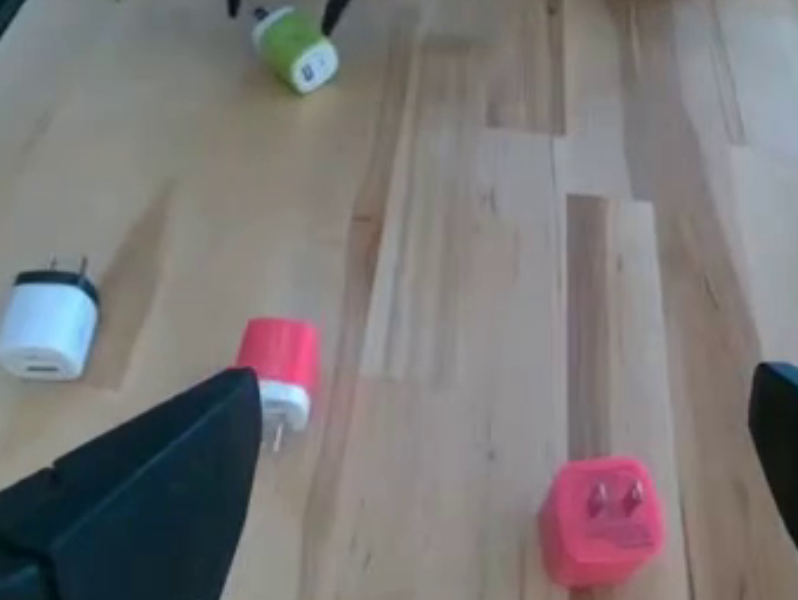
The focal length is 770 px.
<question>Which half of the photo should I crop off to keep the red adapter at pixel <600, 513>, right or left?</question>
<answer>Left.</answer>
<question>Suppose the red adapter at pixel <600, 513> gets flicked horizontally so it crosses the whole picture before leaving. Does it go left or right?</question>
<answer>Left.</answer>
